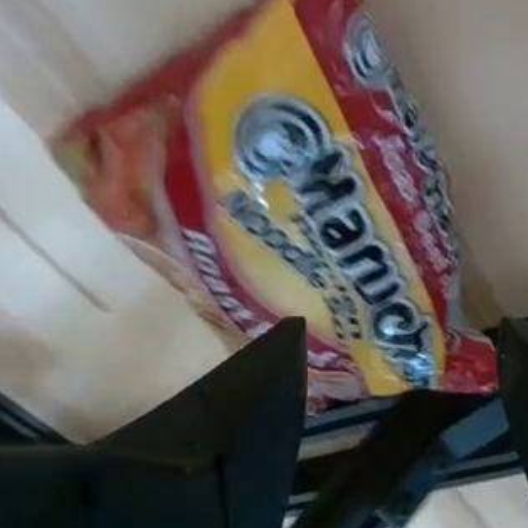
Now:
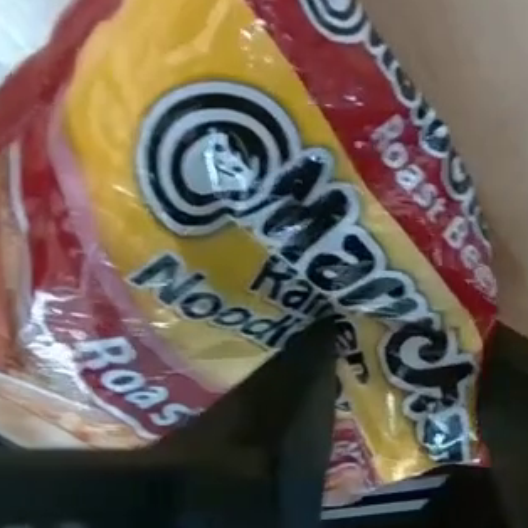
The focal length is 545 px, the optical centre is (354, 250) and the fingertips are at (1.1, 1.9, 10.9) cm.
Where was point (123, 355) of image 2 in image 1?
[208, 248]
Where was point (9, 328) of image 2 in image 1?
[149, 212]
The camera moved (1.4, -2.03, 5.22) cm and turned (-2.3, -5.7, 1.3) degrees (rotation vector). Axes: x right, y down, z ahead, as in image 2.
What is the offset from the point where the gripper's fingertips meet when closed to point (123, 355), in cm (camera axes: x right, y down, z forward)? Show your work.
In image 1: (208, 248)
Lens distortion: small
With the camera's turn undone = (208, 248) rotated by (2.3, 5.7, -1.3) degrees = (264, 229)
Parallax in x = 264 - 123 = 141 px
Pixels from centre = 264 - 354 = -90 px
Depth = (focal length * move right - pixels from centre * move ahead) / parallax = (545 * 1.4 - (-90) * 5.22) / 141 = (763 - (-469.8)) / 141 = 1232.8 / 141 = 8.7 cm
Right of the camera = (x - centre x) * depth / focal length = (123 - 354) * 8.7 / 545 = -3.7 cm
Down from the camera = (y - centre y) * depth / focal length = (355 - 250) * 8.7 / 545 = 1.7 cm
From the fingertips = (right, down, depth) - fingertips = (-3.7, 1.7, 8.7) - (1.1, 1.9, 10.9) = (-4.8, -0.2, -2.2) cm
Between the fingers? maybe
